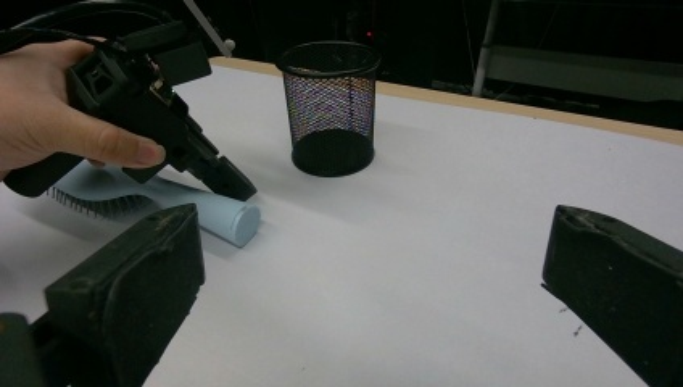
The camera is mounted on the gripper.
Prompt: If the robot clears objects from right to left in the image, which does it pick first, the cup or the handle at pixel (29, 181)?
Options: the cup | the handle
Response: the cup

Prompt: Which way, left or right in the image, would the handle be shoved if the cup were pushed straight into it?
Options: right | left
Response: left

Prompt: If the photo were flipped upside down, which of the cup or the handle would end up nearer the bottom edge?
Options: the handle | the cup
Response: the cup

